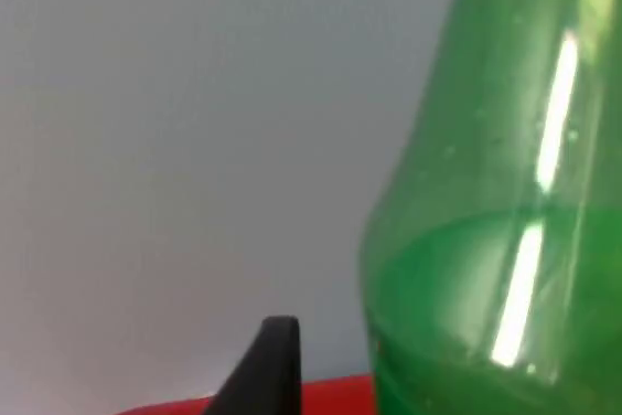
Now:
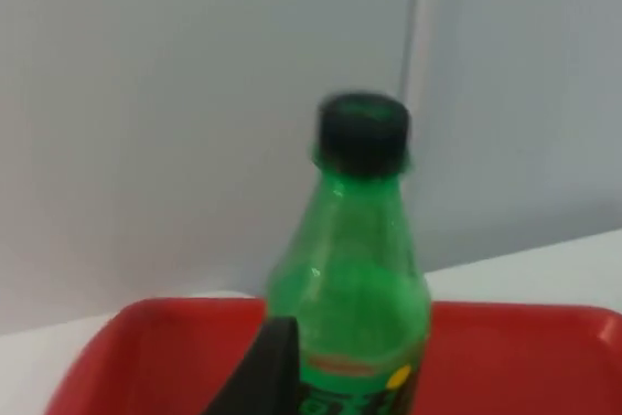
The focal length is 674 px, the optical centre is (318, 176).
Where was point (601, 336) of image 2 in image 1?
out of view
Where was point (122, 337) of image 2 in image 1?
out of view
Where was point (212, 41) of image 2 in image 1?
out of view
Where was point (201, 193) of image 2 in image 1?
[182, 223]
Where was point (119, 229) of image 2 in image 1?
[55, 299]
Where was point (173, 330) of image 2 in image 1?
out of view
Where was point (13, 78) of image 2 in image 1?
out of view
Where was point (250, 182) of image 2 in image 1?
[258, 197]
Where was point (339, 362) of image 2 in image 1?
out of view
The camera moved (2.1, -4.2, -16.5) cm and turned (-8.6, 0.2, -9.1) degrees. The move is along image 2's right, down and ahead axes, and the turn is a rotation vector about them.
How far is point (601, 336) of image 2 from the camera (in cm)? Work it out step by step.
Match in image 1: out of view, so can't triangulate
Depth by eye: about 45.9 cm
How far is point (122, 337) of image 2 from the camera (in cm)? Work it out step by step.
Match in image 1: out of view, so can't triangulate
Depth by eye: about 41.1 cm
